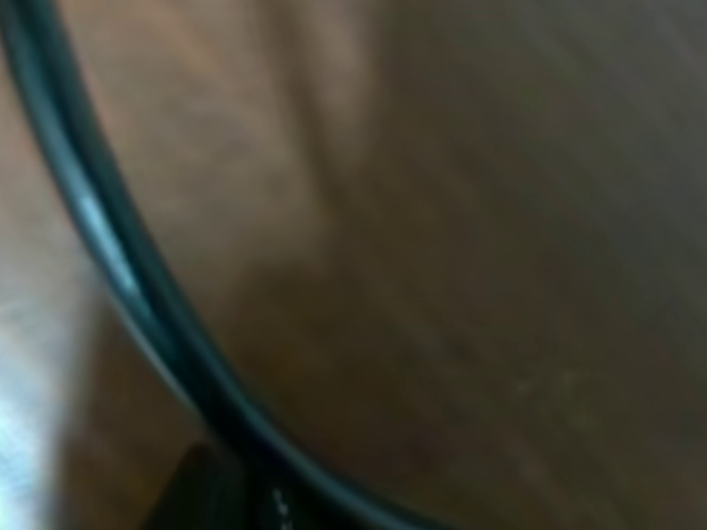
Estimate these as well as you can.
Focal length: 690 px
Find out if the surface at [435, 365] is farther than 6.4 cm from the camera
yes
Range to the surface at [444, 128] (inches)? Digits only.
4.2
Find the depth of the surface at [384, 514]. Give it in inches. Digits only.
4.2
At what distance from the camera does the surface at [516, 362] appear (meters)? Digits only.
0.112
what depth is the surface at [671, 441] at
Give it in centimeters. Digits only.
12.0
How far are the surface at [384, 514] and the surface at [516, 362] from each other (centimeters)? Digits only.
3.1
